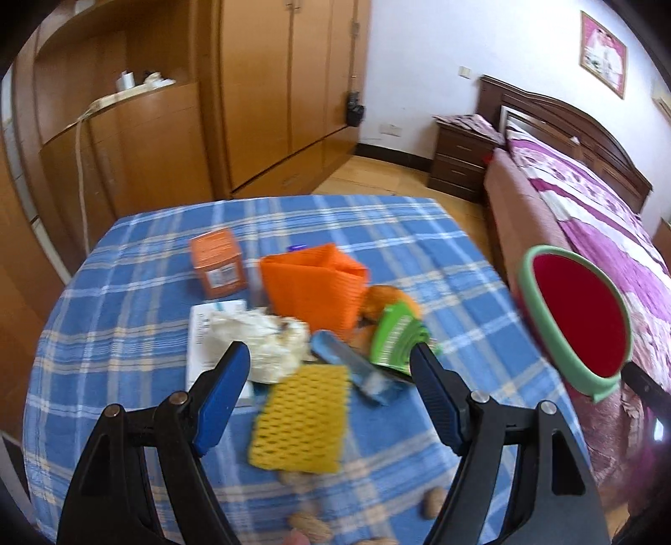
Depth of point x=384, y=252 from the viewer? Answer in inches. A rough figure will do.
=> I'd say 12 inches.
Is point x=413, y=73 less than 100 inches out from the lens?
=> Yes
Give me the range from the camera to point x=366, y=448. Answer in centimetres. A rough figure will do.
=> Point x=366, y=448 sits about 15 centimetres away.
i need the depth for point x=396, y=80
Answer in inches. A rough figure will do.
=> Looks like 61 inches.
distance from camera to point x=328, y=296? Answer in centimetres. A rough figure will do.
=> I'd estimate 18 centimetres.
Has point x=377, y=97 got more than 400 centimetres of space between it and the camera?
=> No
